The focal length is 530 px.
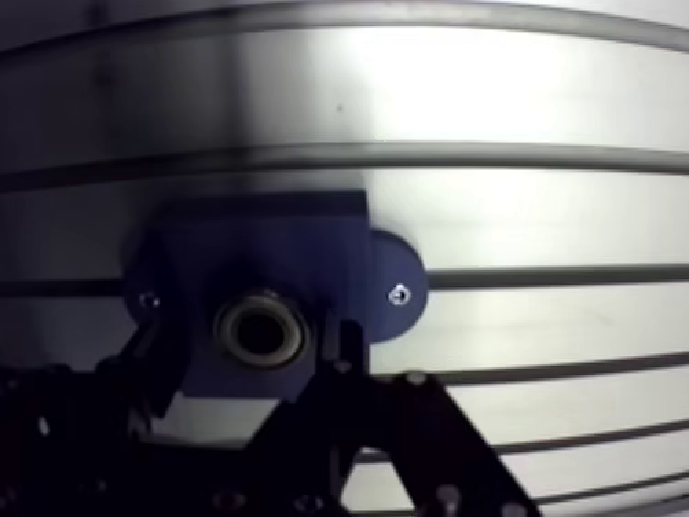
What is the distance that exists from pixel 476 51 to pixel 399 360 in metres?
0.128

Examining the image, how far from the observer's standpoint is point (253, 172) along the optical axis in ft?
0.606

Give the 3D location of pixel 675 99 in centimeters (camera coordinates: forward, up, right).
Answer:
(16.8, 6.2, 12.8)

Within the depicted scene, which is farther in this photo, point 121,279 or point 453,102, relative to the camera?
point 121,279

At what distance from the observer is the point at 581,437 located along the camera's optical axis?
24.9cm

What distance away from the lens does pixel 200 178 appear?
185mm

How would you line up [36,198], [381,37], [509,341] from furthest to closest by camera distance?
1. [509,341]
2. [36,198]
3. [381,37]

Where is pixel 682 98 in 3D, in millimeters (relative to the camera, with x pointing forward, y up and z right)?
(167, 63, 131)

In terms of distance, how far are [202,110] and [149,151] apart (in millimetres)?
26

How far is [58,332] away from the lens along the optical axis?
21.6 centimetres

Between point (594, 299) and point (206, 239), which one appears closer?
point (206, 239)

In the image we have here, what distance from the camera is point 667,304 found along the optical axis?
208 mm

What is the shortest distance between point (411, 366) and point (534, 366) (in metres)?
0.058

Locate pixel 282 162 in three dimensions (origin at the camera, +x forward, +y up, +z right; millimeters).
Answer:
(186, 34, -22)

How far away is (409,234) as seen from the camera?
0.194 metres

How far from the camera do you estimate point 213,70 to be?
167 millimetres

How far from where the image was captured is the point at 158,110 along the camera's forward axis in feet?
0.566

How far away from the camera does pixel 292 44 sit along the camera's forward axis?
0.537 feet

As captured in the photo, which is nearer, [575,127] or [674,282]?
[575,127]

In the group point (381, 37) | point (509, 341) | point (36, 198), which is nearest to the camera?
point (381, 37)

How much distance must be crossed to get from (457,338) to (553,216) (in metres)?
0.064

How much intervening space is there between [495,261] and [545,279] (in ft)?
0.087

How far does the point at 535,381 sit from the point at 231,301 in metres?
0.144
